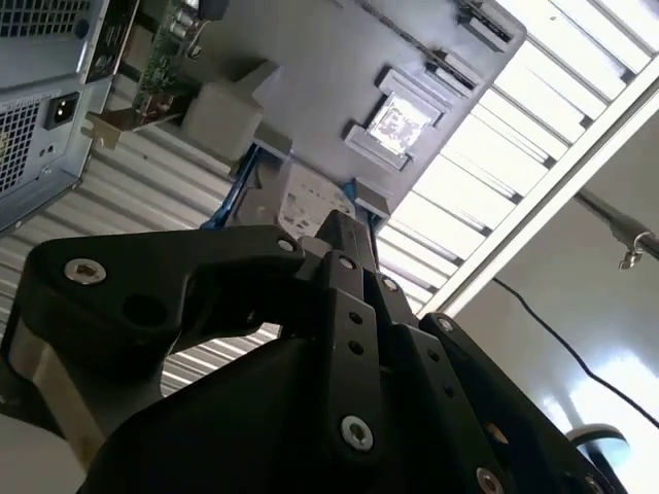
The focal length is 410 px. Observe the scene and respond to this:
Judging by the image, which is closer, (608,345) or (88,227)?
(88,227)

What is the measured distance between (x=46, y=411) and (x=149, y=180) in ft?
1.029

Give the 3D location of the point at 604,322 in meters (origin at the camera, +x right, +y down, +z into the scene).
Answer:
(0.745, 0.206, 1.088)

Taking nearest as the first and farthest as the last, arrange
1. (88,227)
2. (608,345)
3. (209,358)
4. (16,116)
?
(16,116), (88,227), (209,358), (608,345)

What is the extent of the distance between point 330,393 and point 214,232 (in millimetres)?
52

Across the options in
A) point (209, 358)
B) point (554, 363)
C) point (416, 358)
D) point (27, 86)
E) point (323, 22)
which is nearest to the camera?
point (416, 358)

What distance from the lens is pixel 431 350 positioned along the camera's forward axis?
9.2 cm

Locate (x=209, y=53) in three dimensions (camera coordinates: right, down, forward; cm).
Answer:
(-8.7, -14.2, 29.6)

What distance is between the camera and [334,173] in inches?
13.44

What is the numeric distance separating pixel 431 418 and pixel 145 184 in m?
0.346

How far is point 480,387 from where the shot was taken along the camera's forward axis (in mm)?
97

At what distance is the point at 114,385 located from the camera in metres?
0.067

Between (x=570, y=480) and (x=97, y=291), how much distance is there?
9.1cm

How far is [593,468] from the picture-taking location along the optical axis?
8.0 cm

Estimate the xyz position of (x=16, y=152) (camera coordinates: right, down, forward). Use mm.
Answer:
(-202, -61, 261)

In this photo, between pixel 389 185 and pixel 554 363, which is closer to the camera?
pixel 389 185

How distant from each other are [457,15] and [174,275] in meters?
0.289

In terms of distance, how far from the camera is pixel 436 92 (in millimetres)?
305

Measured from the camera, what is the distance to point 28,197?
29.2 centimetres

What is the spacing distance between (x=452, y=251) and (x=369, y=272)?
11.43 inches

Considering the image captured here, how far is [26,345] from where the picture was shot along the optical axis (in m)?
0.070

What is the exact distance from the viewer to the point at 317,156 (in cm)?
33.4

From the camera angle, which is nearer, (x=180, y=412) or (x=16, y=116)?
(x=180, y=412)
